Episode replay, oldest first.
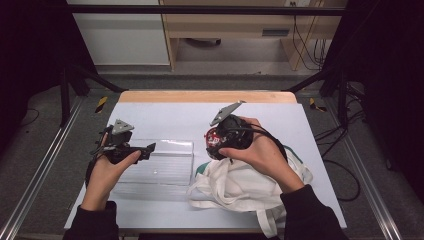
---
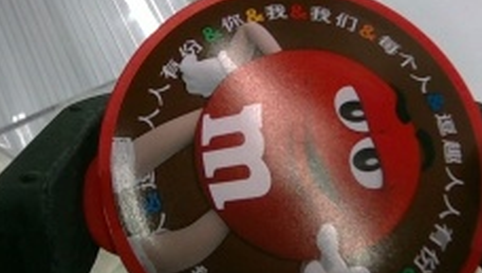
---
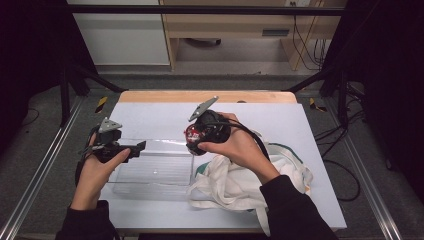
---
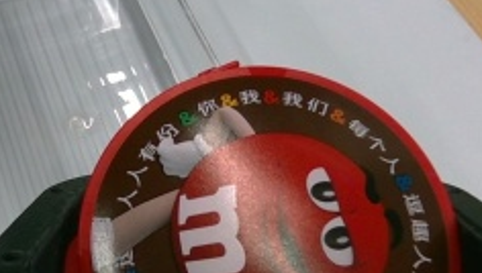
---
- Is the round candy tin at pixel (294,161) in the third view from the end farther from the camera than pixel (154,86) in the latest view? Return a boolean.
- false
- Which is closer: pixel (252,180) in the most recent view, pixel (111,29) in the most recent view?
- pixel (252,180) in the most recent view
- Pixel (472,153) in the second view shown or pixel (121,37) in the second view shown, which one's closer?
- pixel (472,153) in the second view shown
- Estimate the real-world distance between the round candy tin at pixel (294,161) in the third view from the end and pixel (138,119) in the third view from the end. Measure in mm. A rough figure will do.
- about 28 mm
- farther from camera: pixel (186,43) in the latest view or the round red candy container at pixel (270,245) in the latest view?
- pixel (186,43) in the latest view
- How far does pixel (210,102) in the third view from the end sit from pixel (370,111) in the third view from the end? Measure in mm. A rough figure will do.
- about 29 mm
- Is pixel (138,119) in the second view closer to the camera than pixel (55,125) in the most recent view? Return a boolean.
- true
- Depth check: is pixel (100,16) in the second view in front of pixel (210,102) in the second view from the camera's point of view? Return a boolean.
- false
